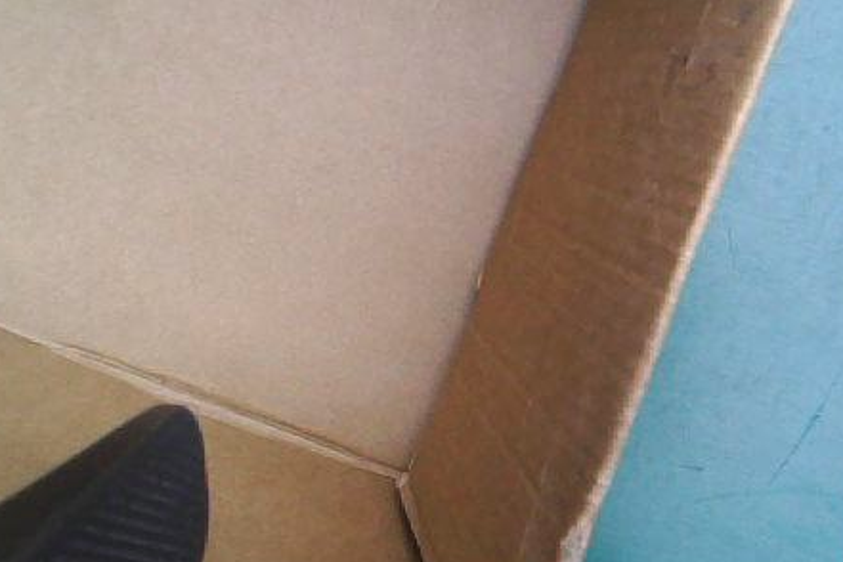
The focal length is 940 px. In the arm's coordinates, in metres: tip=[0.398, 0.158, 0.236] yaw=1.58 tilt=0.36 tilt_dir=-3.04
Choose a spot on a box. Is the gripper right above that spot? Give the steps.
Box: pixel (327, 129)
Spot straight below the gripper: (541, 386)
Offset right in the picture ≈ -0.062 m
Offset up in the picture ≈ 0.060 m
Picture right, in the arm's axes = (cos(yaw), sin(yaw)) = (cos(1.58), sin(1.58)) = (-0.009, 1.000)
Picture up, in the arm's axes = (-sin(yaw), cos(yaw)) = (-1.000, -0.009)
Move = offset right × picture right + offset up × picture up = -0.062 × (-0.009, 1.000) + 0.060 × (-1.000, -0.009) = (-0.059, -0.063) m
New position = tip + move = (0.398, 0.158) + (-0.059, -0.063) = (0.339, 0.095) m
Length of the move = √((-0.059)² + (-0.063)²) = 0.086 m
Lined up (within 0.02 m)? 0.086 ≥ 0.02, so no
